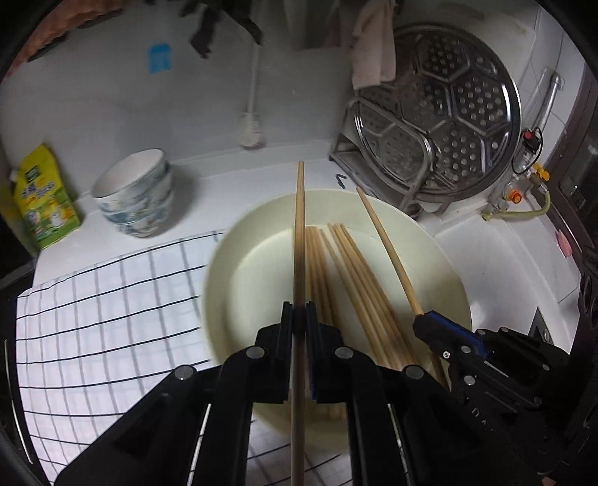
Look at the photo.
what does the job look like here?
The grippers are handling wooden chopsticks at a big pale round dish.
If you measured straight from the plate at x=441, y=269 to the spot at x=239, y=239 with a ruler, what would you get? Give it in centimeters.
25.2 centimeters
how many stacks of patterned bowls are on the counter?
just one
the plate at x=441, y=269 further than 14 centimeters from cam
Yes
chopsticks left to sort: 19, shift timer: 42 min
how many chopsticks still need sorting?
There are 19 chopsticks left to sort.
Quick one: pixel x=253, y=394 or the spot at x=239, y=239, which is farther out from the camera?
The spot at x=239, y=239
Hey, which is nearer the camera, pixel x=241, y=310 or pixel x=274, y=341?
Pixel x=274, y=341
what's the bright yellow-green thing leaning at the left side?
a plastic packet
